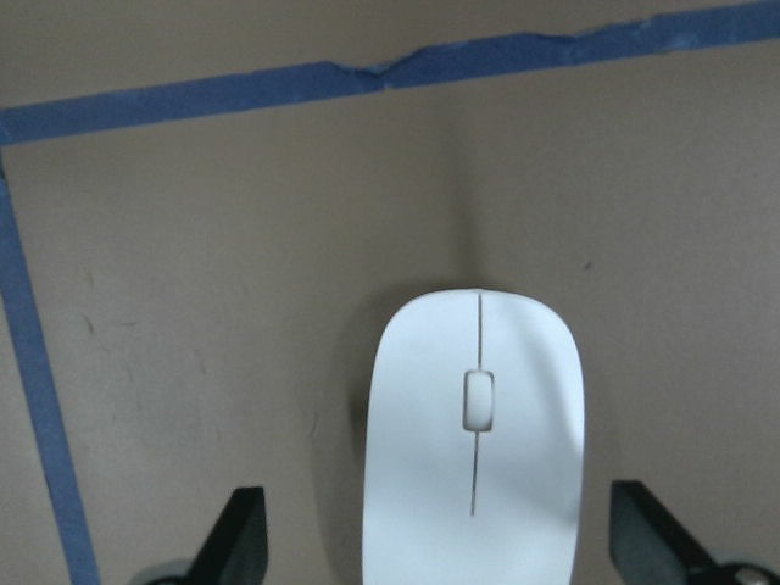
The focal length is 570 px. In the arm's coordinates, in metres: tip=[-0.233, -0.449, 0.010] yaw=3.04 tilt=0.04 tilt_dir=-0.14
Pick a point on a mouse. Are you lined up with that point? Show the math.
Mouse: at (475, 452)
Spot straight below the gripper: (434, 496)
Offset right in the image ≈ 0.011 m
Offset up in the image ≈ 0.016 m
Image right, in the arm's axes = (cos(yaw), sin(yaw)) = (cos(3.04), sin(3.04)) = (-0.995, 0.101)
Image up, in the arm's axes = (-sin(yaw), cos(yaw)) = (-0.101, -0.995)
Move = offset right * image right + offset up * image up = 0.011 * (-0.995, 0.101) + 0.016 * (-0.101, -0.995) = (-0.013, -0.015) m
Target = tip + move = (-0.233, -0.449) + (-0.013, -0.015) = (-0.246, -0.464) m
Distance to move = sqrt((-0.013)^2 + (-0.015)^2) = 0.01985 m
Lined up (within 0.02 m)? 0.01985 < 0.02, so yes
